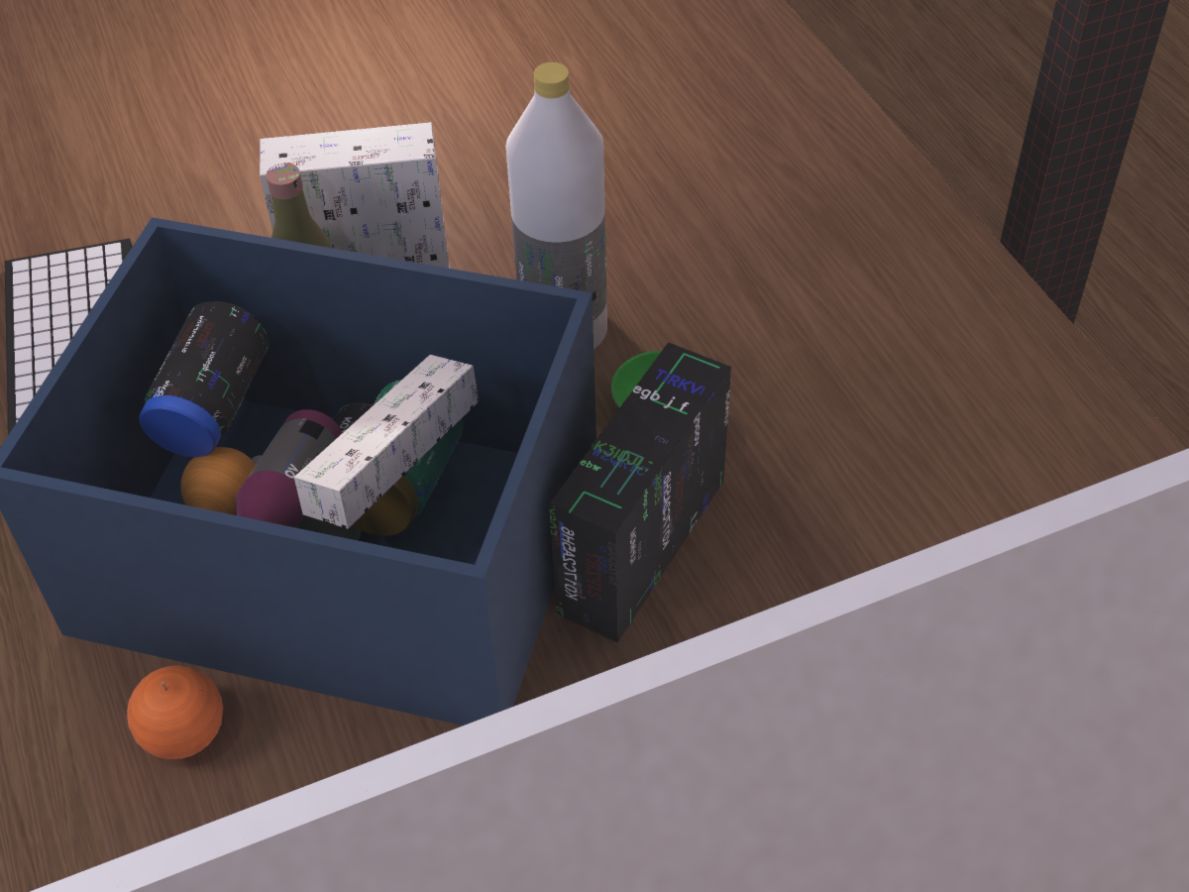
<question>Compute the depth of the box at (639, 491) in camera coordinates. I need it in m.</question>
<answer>Approximately 1.27 meters.</answer>
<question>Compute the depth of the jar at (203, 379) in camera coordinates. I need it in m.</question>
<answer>Approximately 1.33 meters.</answer>
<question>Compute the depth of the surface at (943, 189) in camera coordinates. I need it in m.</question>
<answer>Approximately 1.73 meters.</answer>
